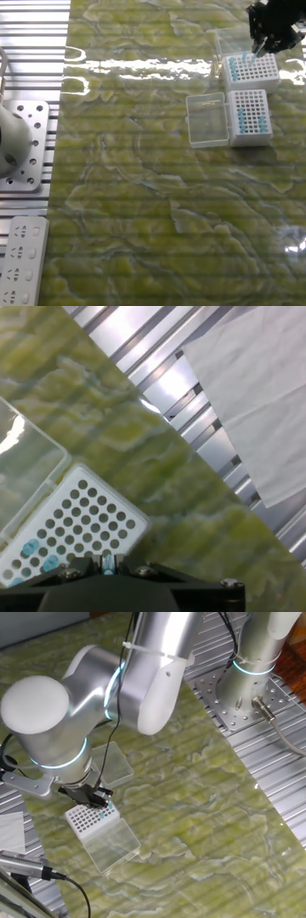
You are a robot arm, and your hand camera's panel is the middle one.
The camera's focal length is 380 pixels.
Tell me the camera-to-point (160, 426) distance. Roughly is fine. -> 0.38 metres
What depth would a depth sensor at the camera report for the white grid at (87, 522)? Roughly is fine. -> 0.32 metres
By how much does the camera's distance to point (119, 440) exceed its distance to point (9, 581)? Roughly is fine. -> 0.07 metres
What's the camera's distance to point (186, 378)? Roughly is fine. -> 0.39 metres
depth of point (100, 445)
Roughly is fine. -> 0.38 metres
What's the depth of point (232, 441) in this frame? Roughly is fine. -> 0.40 metres
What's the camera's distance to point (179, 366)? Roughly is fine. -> 0.39 metres
